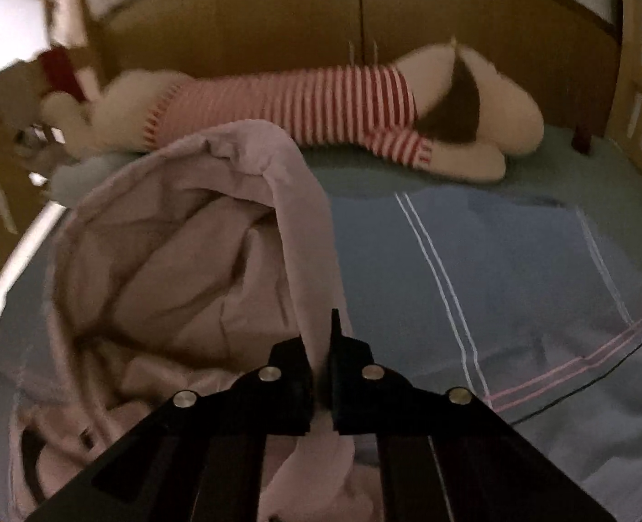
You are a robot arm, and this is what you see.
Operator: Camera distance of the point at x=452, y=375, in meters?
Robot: I'd say 0.218 m.
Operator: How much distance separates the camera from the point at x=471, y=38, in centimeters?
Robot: Maybe 50.8 cm.
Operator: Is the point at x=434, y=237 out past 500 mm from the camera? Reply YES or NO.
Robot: NO.
